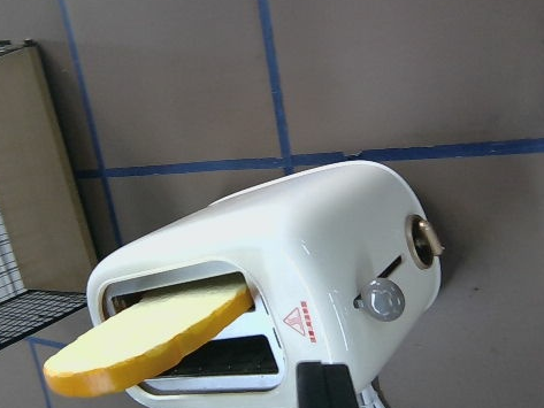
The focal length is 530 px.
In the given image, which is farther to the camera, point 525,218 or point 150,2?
point 150,2

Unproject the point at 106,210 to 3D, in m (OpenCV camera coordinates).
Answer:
(-0.190, 0.008, 0.616)

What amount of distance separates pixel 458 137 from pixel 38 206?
49.8 cm

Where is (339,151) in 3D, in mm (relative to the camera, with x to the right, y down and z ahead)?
(56, -44, 439)

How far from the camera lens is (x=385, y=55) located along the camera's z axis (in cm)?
39.7

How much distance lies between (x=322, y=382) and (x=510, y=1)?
30.6cm

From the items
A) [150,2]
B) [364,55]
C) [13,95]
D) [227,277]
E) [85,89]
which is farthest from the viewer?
[13,95]

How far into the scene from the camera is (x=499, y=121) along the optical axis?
0.367 m

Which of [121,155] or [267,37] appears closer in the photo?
[267,37]

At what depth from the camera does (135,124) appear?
554 millimetres

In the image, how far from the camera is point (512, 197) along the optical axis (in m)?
0.376

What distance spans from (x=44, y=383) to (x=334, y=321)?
66.8cm

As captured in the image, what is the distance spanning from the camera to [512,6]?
0.343m

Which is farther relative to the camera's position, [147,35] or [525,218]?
[147,35]

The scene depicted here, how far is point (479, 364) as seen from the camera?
42.6 centimetres

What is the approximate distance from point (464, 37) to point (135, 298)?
306 millimetres

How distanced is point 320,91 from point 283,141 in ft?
0.188

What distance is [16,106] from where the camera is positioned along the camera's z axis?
2.028 feet

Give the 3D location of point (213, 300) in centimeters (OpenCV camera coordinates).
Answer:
(-3.5, 5.8, 32.4)

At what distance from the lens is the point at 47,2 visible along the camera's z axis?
0.571 meters

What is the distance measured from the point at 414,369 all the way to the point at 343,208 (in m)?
0.210

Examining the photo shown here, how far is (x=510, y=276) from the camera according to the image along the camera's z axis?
0.393 m

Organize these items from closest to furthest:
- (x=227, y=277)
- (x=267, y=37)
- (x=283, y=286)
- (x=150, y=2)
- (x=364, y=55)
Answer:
(x=283, y=286), (x=227, y=277), (x=364, y=55), (x=267, y=37), (x=150, y=2)
